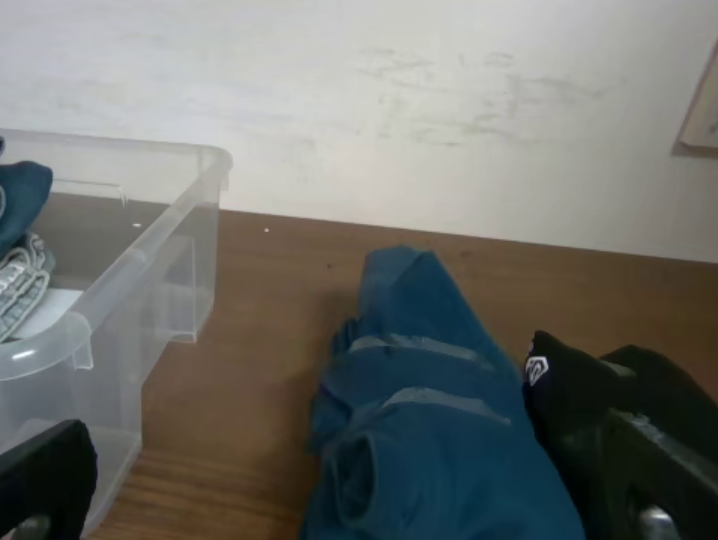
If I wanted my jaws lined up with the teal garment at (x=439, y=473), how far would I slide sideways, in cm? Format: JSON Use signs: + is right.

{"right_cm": 4.6}

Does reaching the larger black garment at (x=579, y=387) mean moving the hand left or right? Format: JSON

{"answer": "right"}

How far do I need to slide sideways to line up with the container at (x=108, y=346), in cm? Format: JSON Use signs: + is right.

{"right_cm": -11.3}

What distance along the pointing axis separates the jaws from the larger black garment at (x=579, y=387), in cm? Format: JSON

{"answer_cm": 17.4}

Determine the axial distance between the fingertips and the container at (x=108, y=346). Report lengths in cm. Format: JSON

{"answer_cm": 13.9}

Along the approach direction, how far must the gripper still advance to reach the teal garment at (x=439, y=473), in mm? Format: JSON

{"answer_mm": 75}

